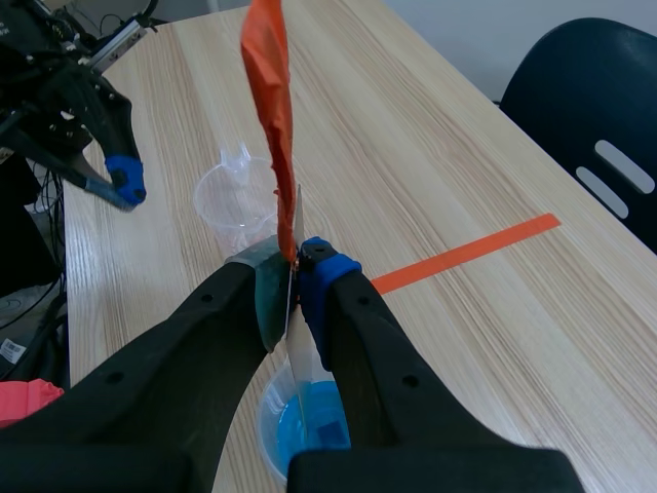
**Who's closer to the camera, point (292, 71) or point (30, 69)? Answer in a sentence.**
The nearer one is point (30, 69).

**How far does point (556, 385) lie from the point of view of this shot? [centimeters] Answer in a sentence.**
I'd estimate 35.5 centimeters.

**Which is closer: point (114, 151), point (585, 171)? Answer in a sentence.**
Point (114, 151) is nearer the lens.

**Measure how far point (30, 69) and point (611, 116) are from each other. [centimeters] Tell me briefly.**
roughly 68.7 centimeters

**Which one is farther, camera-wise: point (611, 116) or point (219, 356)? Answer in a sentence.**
It's point (611, 116).

